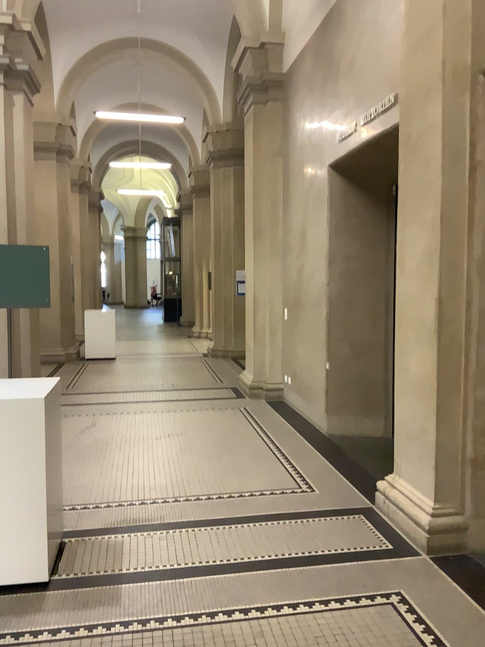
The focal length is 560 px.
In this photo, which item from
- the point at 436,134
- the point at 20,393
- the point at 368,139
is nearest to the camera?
the point at 20,393

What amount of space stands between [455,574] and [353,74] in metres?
3.81

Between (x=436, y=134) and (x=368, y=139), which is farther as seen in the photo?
(x=368, y=139)

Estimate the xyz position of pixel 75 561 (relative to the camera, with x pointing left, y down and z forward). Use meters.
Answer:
(0.94, 1.34, 3.17)

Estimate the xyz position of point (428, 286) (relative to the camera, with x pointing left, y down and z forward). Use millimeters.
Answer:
(-1133, -225, 3391)

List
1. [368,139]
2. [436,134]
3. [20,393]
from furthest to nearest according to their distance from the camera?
1. [368,139]
2. [436,134]
3. [20,393]

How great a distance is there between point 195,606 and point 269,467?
202 centimetres

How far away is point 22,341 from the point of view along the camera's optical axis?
3.66m

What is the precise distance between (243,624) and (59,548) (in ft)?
4.34

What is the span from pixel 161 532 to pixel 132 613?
85 cm

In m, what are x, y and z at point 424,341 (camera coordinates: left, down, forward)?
(-1.12, 0.11, 3.47)

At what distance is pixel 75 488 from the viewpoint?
4247 millimetres

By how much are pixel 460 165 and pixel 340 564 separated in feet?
7.76

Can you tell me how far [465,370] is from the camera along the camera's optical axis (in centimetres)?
327

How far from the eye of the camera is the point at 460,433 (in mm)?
3323

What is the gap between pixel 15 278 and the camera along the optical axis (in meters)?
3.60

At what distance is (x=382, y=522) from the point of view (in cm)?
365

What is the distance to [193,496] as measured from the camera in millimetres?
4108

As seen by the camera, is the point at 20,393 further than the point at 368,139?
No

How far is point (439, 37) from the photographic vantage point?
3191 mm

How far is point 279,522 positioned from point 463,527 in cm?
112

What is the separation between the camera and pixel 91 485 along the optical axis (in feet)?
14.1
